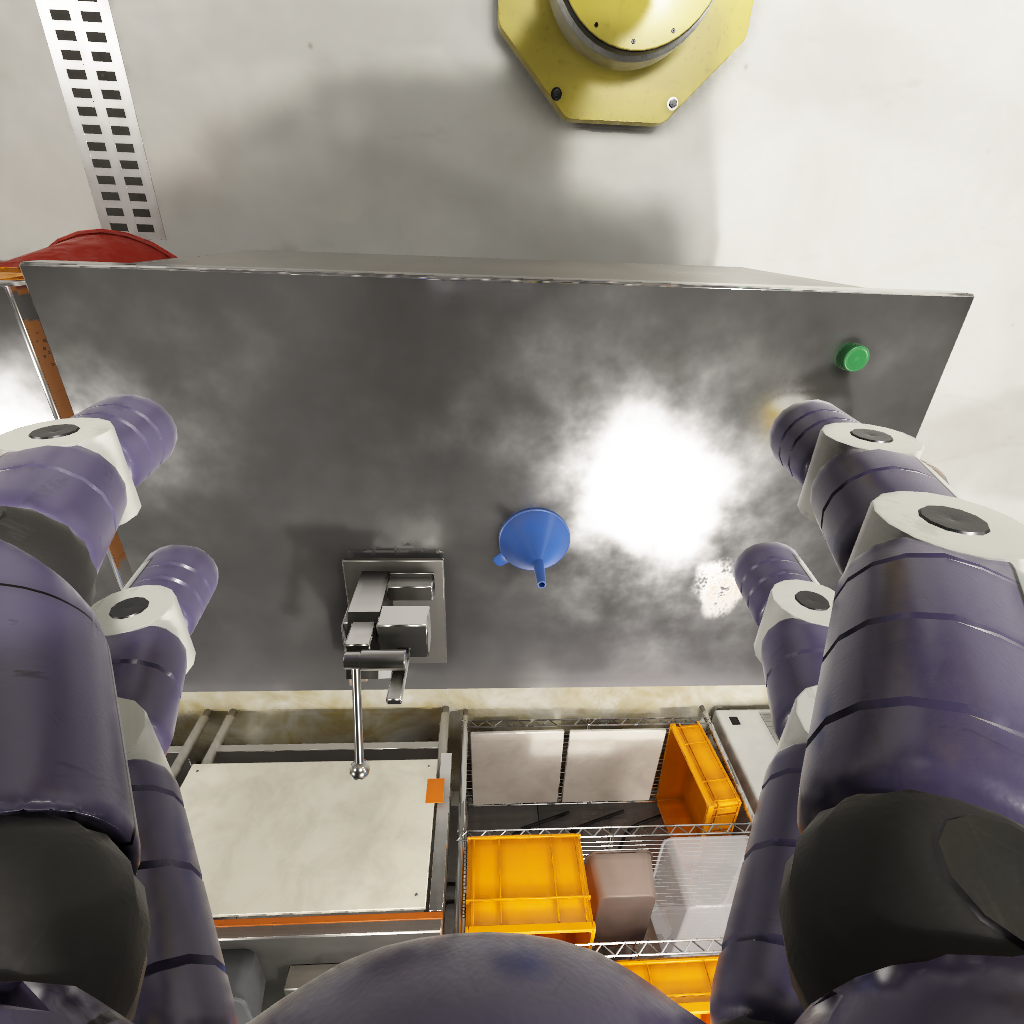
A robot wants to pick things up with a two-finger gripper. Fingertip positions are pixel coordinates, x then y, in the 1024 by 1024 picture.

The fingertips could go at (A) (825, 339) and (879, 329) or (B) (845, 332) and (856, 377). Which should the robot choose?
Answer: B

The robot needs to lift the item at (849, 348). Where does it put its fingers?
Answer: [[837, 377], [862, 335]]

